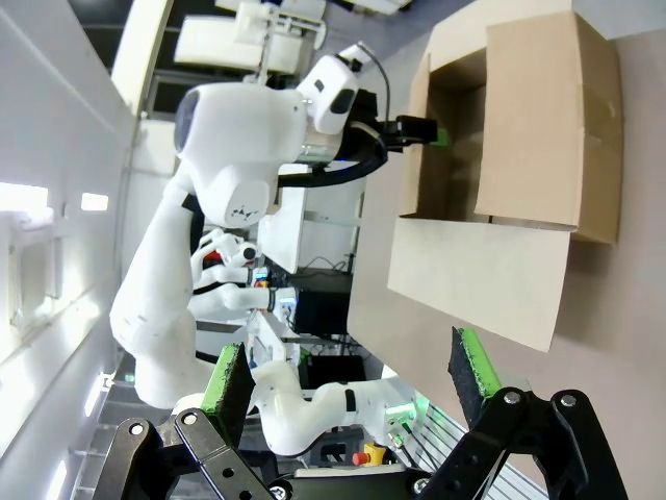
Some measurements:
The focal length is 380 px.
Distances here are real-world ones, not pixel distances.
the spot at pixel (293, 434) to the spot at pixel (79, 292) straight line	3.23 meters.
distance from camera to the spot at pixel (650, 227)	0.31 meters.
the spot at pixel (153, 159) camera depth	3.90 meters.
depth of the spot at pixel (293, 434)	0.79 meters.
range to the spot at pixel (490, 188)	0.39 meters.
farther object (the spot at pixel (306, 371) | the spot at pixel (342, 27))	The spot at pixel (342, 27).
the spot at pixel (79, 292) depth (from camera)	3.03 meters.
